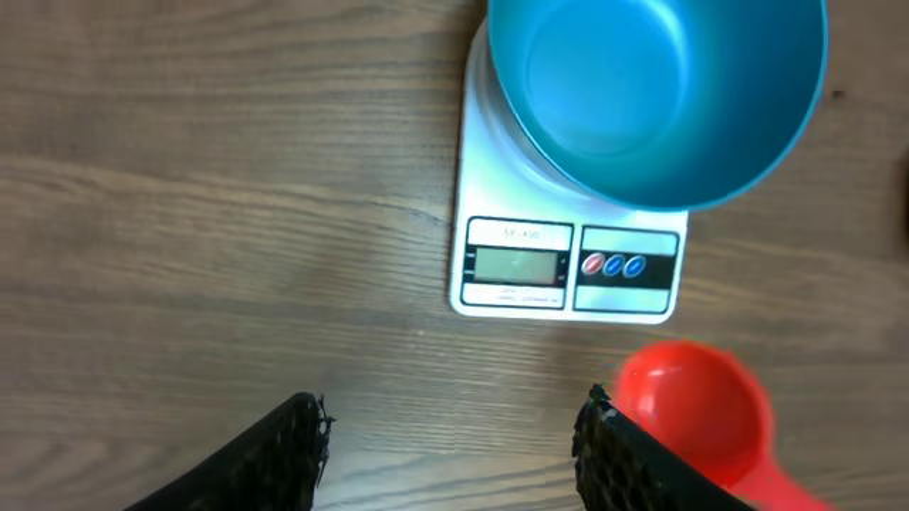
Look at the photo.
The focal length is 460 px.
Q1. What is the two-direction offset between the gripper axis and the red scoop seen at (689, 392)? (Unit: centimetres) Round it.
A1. Right 11 cm, down 8 cm

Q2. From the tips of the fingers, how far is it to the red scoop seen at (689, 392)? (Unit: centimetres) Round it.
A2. 16 cm

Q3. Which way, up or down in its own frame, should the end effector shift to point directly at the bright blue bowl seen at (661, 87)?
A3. Up

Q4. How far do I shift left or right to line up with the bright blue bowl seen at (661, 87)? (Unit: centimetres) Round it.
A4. Right 12 cm

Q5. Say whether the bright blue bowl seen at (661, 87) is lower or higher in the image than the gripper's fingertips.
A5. Higher

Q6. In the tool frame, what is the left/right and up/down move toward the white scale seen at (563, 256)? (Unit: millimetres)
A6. Right 67 mm, down 55 mm

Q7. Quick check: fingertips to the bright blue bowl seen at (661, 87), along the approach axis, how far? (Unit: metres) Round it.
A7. 0.22 m

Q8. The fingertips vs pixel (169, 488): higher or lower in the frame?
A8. Higher

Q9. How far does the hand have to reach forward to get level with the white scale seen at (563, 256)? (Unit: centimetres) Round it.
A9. 19 cm

